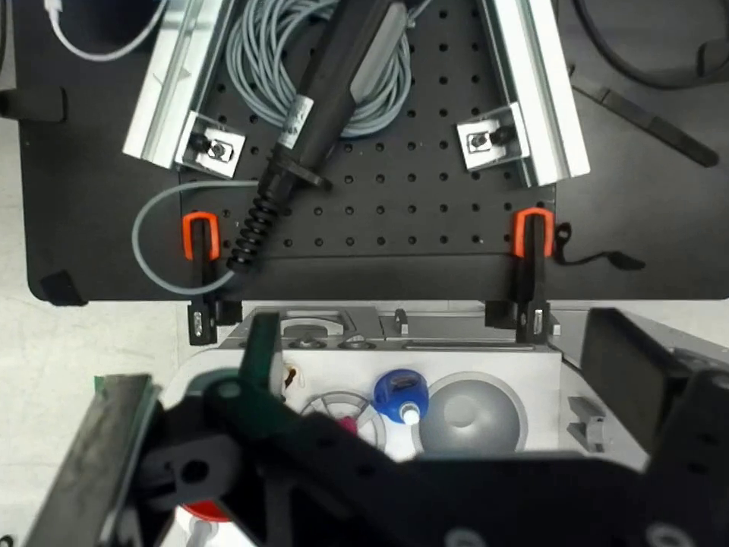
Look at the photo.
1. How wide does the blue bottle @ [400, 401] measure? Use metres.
0.078
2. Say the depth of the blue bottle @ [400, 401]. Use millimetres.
764
